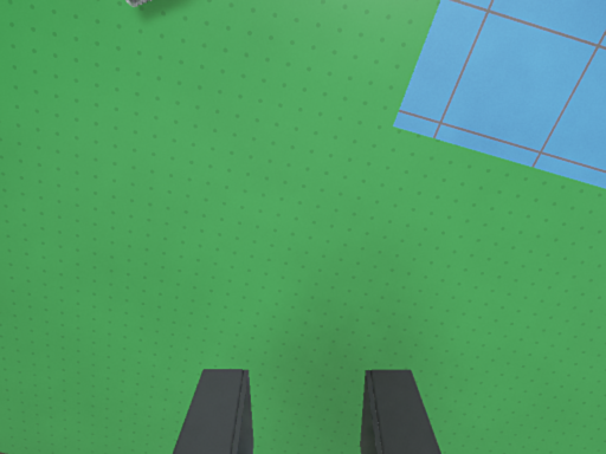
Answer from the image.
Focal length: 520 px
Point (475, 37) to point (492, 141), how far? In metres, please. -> About 0.056m.
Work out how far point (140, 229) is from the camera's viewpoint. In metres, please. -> About 0.321m.
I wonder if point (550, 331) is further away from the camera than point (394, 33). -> Yes.
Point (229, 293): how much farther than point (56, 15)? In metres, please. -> About 0.079m.
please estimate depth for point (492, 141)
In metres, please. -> About 0.282m.
